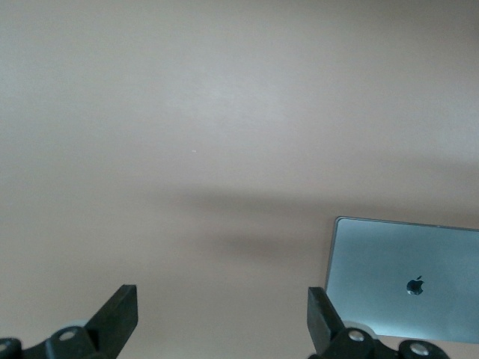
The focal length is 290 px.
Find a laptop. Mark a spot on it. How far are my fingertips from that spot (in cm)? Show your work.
Where the fingertips would meet: pixel (223, 292), depth ≈ 16.4 cm
Laptop: pixel (403, 280), depth ≈ 50.5 cm
Ahead = object depth − fingertip depth = 50.5 − 16.4 = 34.1 cm
Right of the fingertips ≈ 29.3 cm
Down from the fingertips ≈ 10.9 cm
Total distance = √(ahead² + right² + down²) = √(34.1² + 29.3² + 10.9²) = 46.3 cm
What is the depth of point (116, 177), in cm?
48.4
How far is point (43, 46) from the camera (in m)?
0.454
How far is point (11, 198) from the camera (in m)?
0.488
